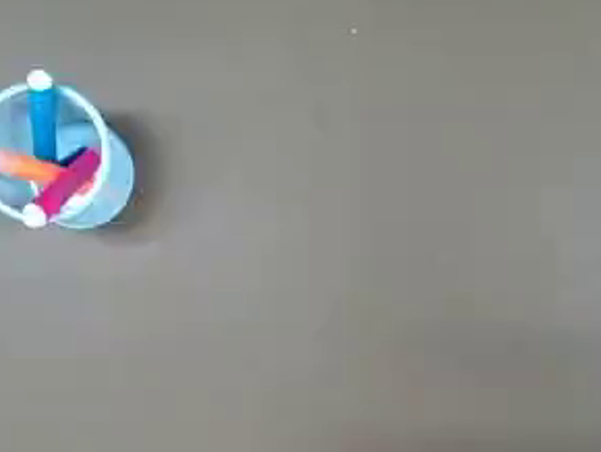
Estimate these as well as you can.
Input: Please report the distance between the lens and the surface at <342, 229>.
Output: The distance from the camera to the surface at <342, 229> is 0.627 metres.
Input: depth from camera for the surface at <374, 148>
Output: Measured from the camera, the surface at <374, 148> is 0.631 metres away.
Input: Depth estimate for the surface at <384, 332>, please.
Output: Measured from the camera, the surface at <384, 332> is 0.621 metres away.
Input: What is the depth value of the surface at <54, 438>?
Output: Along the camera's viewing axis, the surface at <54, 438> is 0.619 metres out.
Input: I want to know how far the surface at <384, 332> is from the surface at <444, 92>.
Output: The actual distance between the surface at <384, 332> and the surface at <444, 92> is close to 0.190 metres.
